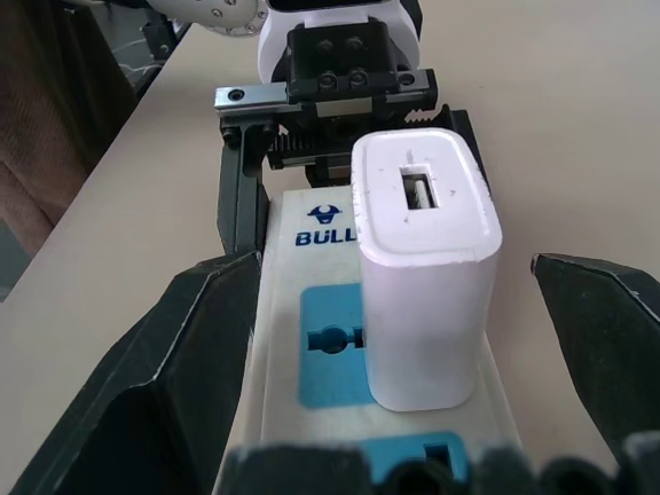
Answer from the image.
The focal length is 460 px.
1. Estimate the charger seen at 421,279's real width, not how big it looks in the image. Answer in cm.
2.2
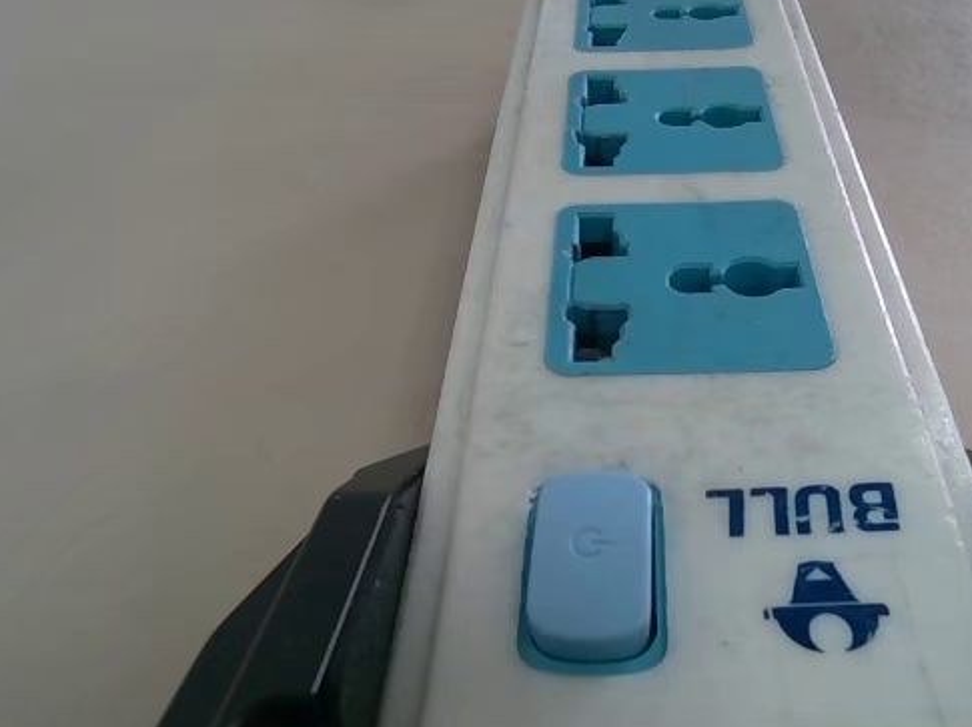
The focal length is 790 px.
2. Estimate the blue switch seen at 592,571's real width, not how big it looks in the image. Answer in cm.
1.2
